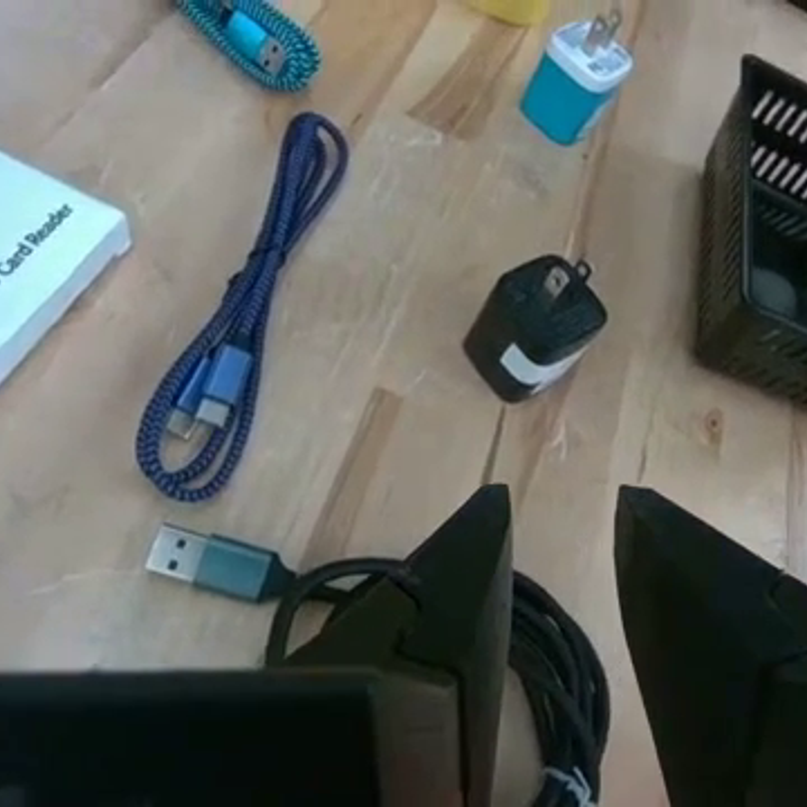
**Question:** Would you mind estimating how wide the small dark charger located at (539, 326) is, in cm? No need to be exact.
**Answer:** 5 centimeters

